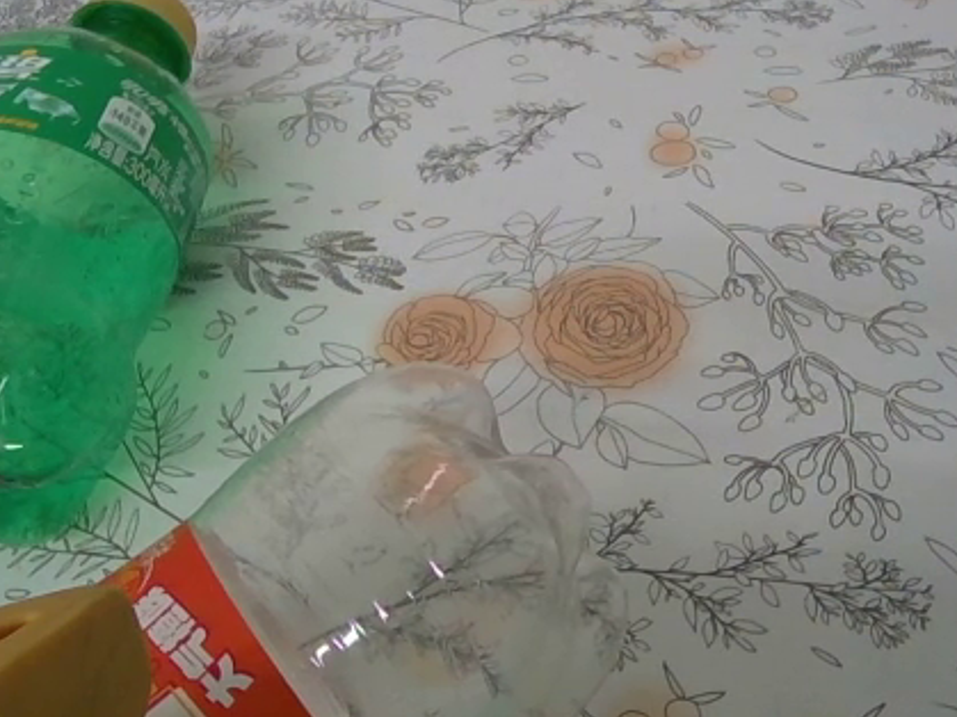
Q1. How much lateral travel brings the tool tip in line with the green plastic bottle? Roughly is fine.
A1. In the left-right direction, the green plastic bottle is displaced from the claw by 4 in to the left.

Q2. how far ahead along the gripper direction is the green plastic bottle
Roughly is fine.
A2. To be level with the green plastic bottle, the gripper must still advance 4 in.

